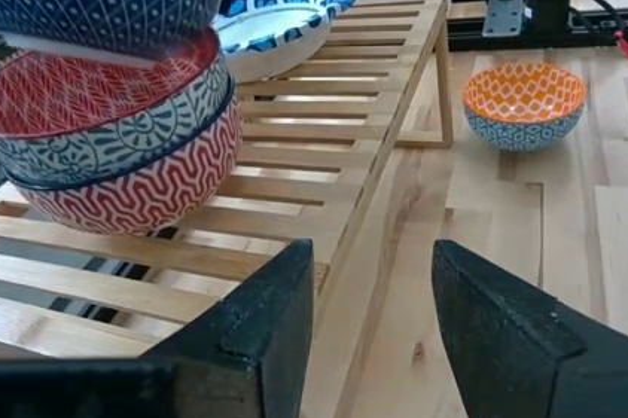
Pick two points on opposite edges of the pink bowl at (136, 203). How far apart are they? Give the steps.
True size ≈ 9.3 cm
Opposite edges: (55, 219), (238, 148)
Size in pixels = √((238 − 55)² + (219 − 148)²) = 196 px
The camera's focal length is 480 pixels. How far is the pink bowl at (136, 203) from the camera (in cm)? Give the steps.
Distance from the camera = focal length × true size ÷ size in pixels = 480 × 9.3 ÷ 196 = 22.8 cm
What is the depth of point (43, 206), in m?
0.219
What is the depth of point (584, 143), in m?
0.504
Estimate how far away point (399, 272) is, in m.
0.422
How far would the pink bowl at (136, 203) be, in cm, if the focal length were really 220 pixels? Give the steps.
Distance from the camera = focal length × true size ÷ size in pixels = 220 × 9.3 ÷ 196 = 10.4 cm
